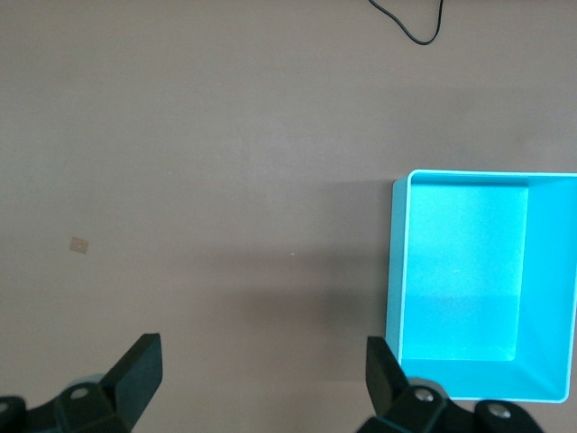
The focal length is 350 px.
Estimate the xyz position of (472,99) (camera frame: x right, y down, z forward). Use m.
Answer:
(0.291, -0.189, 0.554)

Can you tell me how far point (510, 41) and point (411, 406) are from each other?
2.099ft

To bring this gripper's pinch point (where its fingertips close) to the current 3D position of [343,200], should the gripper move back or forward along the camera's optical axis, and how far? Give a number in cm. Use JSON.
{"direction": "forward", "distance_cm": 40.3}

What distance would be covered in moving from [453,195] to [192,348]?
50.1 centimetres

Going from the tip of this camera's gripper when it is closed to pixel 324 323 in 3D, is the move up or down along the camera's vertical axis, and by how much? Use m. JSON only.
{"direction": "down", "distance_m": 0.116}

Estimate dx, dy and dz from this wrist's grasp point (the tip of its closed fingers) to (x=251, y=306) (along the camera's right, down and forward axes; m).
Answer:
(-0.054, 0.087, 0.418)

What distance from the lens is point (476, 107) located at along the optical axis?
555 millimetres

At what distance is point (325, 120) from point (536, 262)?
0.40 metres

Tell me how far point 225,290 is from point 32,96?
444 millimetres

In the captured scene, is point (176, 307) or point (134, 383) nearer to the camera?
point (134, 383)

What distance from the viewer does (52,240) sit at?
0.58 meters

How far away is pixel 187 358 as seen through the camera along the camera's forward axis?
58.9cm

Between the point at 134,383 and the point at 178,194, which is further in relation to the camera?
the point at 178,194

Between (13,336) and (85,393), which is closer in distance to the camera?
(85,393)

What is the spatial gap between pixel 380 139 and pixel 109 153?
440mm

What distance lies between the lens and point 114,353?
0.59m

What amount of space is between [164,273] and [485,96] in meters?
0.60

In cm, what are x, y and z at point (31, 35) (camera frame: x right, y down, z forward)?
(-41.3, -29.0, 55.1)

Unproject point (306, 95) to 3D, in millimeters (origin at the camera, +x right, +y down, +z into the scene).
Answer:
(26, -196, 555)

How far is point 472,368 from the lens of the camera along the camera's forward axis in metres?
0.56

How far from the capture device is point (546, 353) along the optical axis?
513 millimetres

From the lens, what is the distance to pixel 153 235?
1.884 ft

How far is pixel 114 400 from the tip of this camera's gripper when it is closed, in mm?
69

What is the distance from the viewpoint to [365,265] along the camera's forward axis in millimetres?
575

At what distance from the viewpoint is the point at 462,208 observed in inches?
22.22
